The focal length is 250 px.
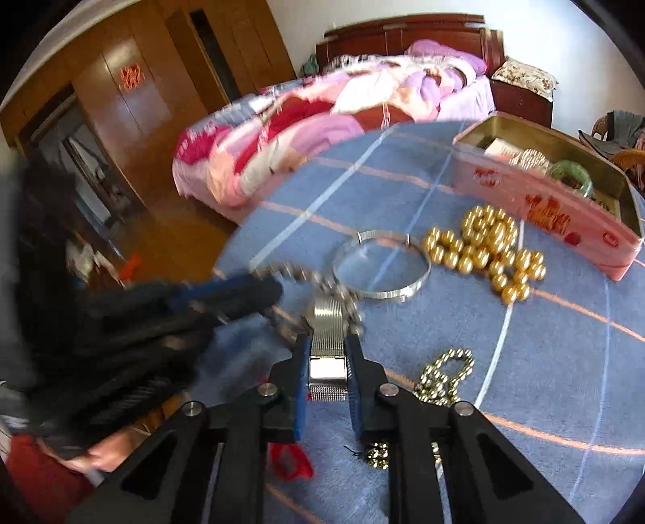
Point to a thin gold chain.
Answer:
[443, 379]

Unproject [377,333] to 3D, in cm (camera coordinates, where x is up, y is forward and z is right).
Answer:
(-3.2, 13.9, 3.0)

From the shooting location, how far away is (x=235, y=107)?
1315 mm

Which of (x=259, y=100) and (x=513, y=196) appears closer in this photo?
(x=513, y=196)

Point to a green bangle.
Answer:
(572, 173)

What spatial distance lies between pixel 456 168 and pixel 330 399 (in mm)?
206

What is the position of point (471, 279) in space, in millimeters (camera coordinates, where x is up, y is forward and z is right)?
(-1, 141, 95)

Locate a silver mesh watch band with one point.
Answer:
(329,322)

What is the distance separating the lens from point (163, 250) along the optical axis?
1589 mm

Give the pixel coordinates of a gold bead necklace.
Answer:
(483, 248)

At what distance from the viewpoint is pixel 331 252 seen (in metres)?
0.187

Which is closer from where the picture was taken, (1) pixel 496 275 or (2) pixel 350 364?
(2) pixel 350 364

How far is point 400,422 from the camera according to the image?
0.198 ft

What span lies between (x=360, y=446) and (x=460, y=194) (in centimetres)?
21.2

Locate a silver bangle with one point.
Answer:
[381, 265]

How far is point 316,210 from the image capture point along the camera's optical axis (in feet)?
0.725

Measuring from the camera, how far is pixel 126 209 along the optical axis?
2498 millimetres

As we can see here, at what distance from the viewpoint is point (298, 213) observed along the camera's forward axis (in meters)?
0.224

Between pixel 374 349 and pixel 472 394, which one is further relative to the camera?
pixel 374 349

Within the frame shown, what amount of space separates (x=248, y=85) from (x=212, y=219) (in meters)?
2.077

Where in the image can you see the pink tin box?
[544, 210]

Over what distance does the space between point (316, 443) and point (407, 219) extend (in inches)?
6.79

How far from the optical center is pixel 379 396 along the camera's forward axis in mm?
74
